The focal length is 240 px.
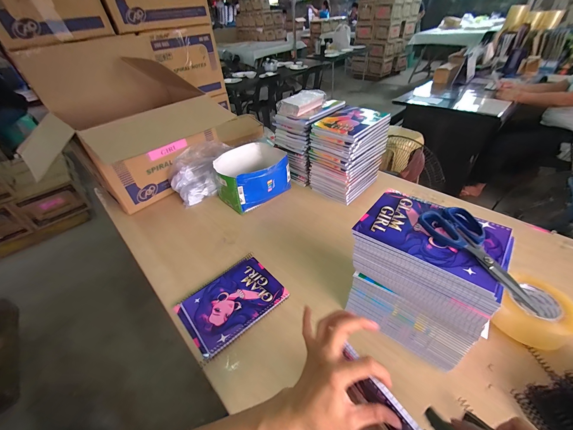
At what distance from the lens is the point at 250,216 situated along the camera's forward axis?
80.1 centimetres

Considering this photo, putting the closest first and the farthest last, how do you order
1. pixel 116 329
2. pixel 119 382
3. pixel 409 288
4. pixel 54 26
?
pixel 409 288
pixel 54 26
pixel 119 382
pixel 116 329

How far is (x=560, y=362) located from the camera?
432 millimetres

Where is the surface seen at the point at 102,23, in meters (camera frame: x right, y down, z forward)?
(-0.767, -0.796, 1.008)

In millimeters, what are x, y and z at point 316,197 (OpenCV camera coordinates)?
(109, -62, 869)

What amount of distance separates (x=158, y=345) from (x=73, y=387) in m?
0.507

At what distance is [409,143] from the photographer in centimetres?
180.4

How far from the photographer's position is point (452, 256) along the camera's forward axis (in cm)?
34.3

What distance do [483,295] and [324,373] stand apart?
0.731ft

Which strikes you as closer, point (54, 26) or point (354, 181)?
point (354, 181)

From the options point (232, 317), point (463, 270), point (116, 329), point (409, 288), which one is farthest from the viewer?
point (116, 329)

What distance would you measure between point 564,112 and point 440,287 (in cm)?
234.9

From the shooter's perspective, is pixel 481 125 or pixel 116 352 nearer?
pixel 116 352

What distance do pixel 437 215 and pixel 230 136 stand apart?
1079 millimetres

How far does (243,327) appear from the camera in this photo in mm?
497

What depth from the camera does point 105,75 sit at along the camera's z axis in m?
1.065

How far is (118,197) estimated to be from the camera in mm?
816

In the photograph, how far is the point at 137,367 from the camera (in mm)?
1564

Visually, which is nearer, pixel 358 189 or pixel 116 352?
pixel 358 189

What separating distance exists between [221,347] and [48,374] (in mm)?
1842

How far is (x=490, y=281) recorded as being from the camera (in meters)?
0.307

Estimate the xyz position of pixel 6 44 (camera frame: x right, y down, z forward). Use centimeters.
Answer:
(-102.6, -62.8, 88.9)

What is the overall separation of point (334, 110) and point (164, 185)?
2.237 ft
